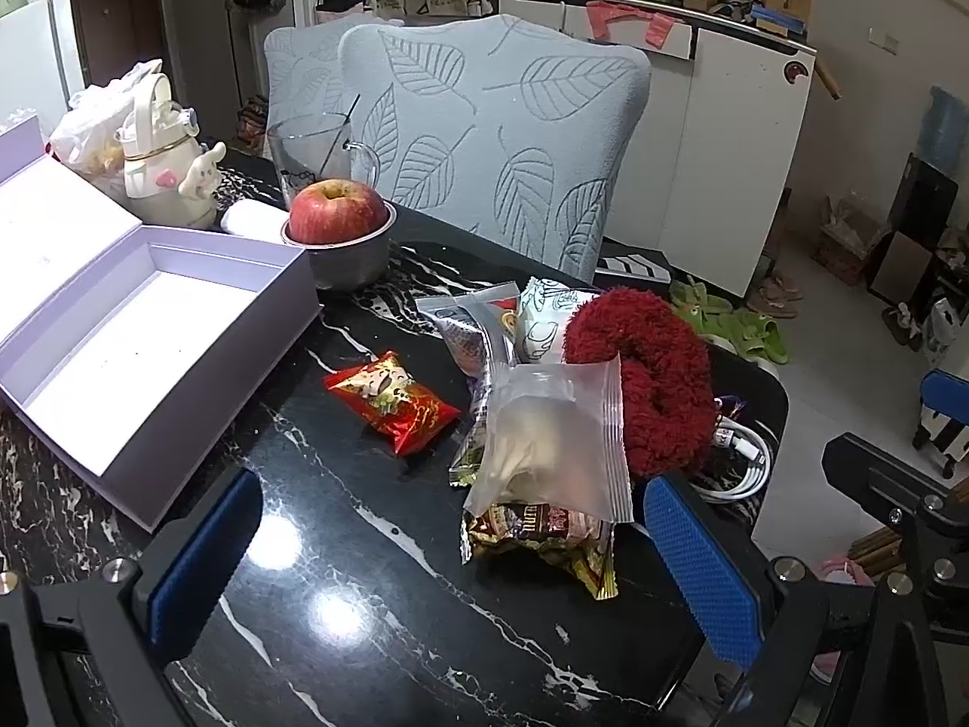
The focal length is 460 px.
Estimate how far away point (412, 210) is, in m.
0.50
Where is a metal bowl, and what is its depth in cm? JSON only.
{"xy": [344, 266], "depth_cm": 35.7}
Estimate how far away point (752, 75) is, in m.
1.04
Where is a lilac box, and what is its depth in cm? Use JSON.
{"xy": [126, 338], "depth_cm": 34.2}
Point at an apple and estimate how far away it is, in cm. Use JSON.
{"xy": [331, 212], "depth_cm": 33.5}
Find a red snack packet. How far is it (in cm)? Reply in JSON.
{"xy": [403, 409], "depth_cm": 25.9}
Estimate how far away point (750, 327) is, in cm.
137.8
